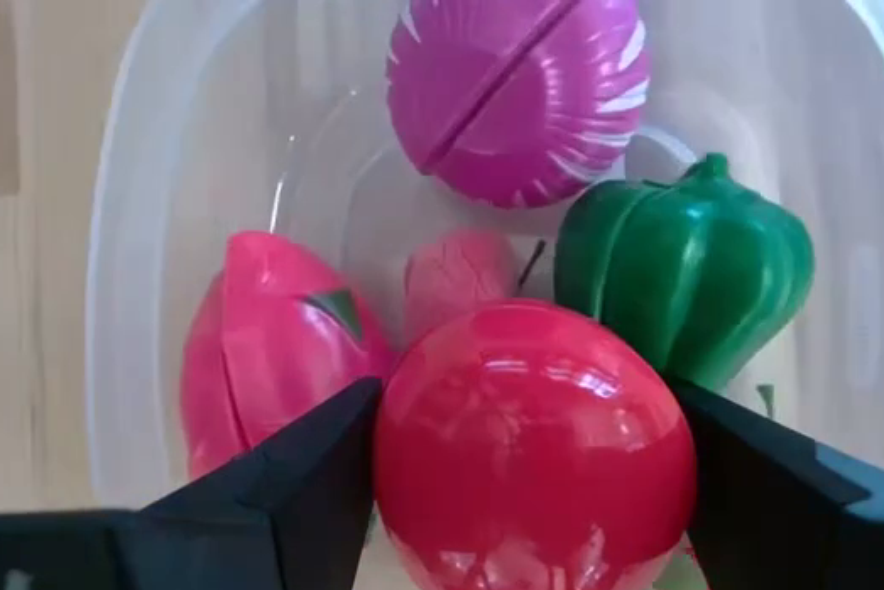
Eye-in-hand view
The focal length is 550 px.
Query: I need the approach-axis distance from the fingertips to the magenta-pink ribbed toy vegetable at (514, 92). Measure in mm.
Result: Something like 7 mm.
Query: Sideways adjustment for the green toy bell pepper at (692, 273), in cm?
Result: Best guess: 2.9 cm right.
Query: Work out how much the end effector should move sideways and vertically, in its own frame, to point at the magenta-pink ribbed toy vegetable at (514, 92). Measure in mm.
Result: The in-plane displacement from the gripper axis to the magenta-pink ribbed toy vegetable at (514, 92) amounts to 2 mm left and 57 mm up.
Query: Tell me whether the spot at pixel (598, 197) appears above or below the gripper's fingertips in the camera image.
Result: In the camera image, the spot at pixel (598, 197) is above the gripper's fingertips.
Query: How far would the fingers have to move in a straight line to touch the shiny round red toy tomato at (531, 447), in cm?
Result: The shiny round red toy tomato at (531, 447) is 3.3 cm away.
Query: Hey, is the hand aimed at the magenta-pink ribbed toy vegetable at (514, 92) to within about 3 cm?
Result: No
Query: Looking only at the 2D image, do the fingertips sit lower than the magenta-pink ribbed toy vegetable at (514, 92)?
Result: Yes.
